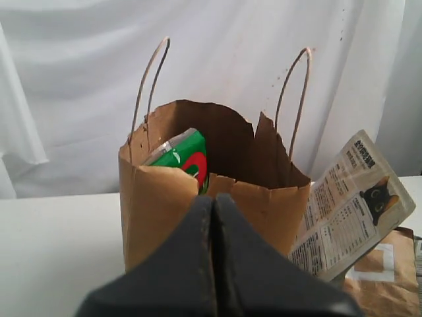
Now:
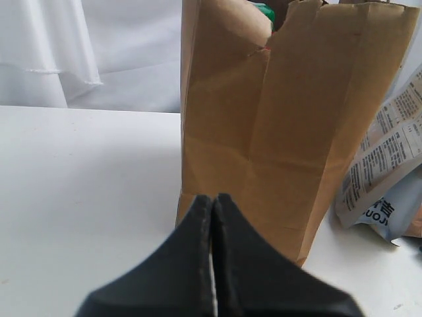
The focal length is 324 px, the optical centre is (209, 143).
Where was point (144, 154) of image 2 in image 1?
[95, 255]
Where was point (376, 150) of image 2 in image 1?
[301, 247]
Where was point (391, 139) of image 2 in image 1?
[312, 238]
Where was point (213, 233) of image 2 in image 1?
on the gripper
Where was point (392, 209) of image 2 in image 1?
hidden
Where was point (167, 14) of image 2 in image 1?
[110, 92]
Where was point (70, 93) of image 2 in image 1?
[15, 170]
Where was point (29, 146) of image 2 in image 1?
out of view
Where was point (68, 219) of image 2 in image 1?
out of view
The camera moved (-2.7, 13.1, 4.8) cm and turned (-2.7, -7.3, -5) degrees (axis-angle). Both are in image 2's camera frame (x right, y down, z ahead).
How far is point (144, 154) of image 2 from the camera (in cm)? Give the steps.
In image 1: (95, 255)
Lens distortion: small
Corrected for the turn = (95, 255) rotated by (2.7, 7.3, 5) degrees = (133, 226)
Disparity in y = 226 − 154 = 72 px
Pixels from centre = 226 − 143 = 83 px
Depth = (focal length × move down − pixels from centre × move ahead) / disparity = (324 × 13.1 − 83 × 4.8) / 72 = (4244.4 − 398.4) / 72 = 3846 / 72 = 53.4 cm
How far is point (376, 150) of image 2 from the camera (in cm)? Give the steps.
In image 1: (301, 247)
Lens distortion: small
Corrected for the turn = (301, 247) rotated by (2.7, 7.3, 5) degrees = (336, 244)
Disparity in y = 244 − 150 = 94 px
Pixels from centre = 244 − 143 = 101 px
Depth = (focal length × move down − pixels from centre × move ahead) / disparity = (324 × 13.1 − 101 × 4.8) / 94 = (4244.4 − 484.8) / 94 = 3759.6 / 94 = 40.0 cm
